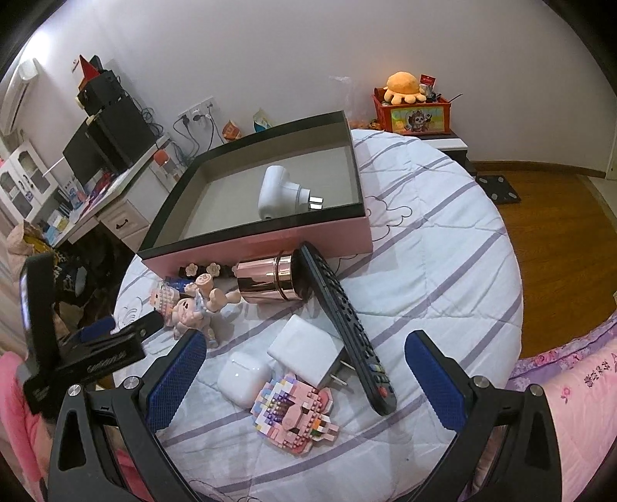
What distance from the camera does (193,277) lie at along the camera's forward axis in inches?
9.96

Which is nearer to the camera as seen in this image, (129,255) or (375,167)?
(375,167)

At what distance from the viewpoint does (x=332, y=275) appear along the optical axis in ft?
0.617

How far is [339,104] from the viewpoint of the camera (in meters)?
0.931

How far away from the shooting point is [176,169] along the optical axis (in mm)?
1034

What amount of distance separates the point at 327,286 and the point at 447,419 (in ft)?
0.388

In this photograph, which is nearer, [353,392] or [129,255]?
[353,392]

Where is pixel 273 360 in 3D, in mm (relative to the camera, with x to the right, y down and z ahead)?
(-25, 79, 186)

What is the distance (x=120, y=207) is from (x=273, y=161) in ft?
3.074

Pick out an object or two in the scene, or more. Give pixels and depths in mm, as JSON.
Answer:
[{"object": "white plug adapter", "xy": [282, 193], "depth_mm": 239}, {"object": "rose-gold tin", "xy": [270, 282], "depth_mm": 192}, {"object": "black remote", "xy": [346, 328], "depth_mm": 144}, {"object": "pig figurine", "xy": [196, 305], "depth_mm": 205}, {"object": "white charger", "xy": [308, 350], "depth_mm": 162}, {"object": "white earbud case", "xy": [243, 375], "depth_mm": 168}]

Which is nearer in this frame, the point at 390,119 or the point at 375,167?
the point at 375,167

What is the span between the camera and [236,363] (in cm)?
17.6

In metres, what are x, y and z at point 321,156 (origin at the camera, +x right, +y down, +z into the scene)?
(0.028, -0.165, 0.338)

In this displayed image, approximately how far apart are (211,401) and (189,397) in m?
0.027

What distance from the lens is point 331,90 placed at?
2.994 feet

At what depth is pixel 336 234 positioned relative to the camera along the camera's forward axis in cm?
20.2

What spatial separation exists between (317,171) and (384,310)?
0.726 ft

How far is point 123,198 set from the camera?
81.4 centimetres
